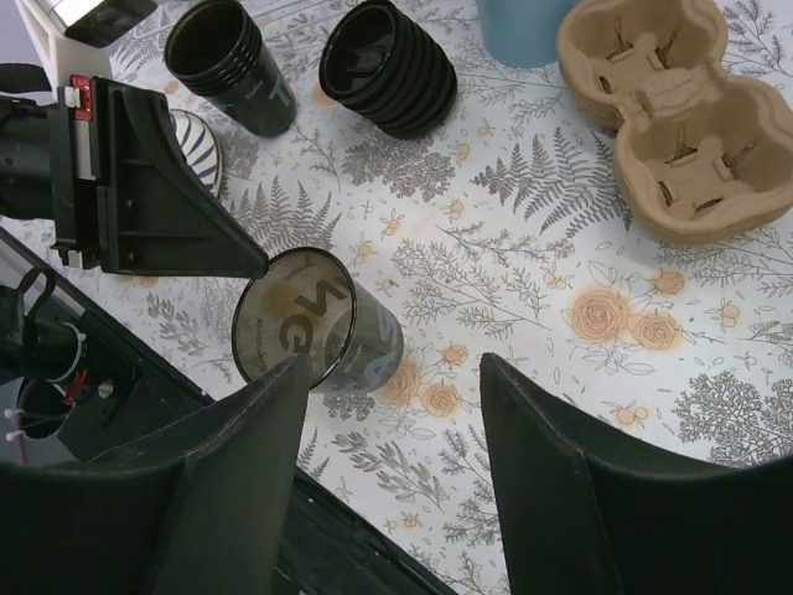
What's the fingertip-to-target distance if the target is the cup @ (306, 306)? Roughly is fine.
190 mm
